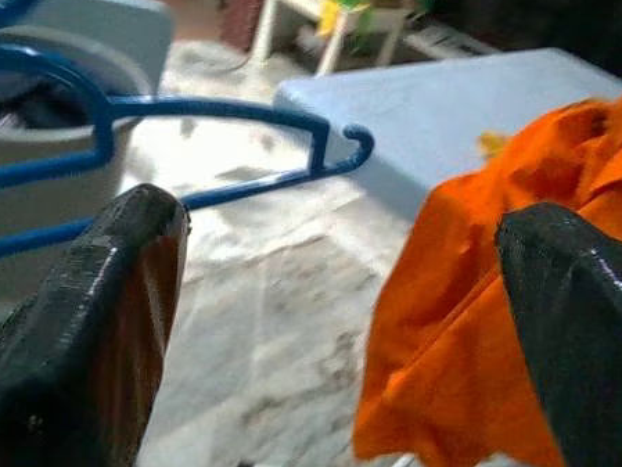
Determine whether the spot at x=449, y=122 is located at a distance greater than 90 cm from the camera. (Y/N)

N

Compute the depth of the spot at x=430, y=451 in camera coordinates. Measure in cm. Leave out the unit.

45.8

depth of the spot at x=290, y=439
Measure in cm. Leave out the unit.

105.6

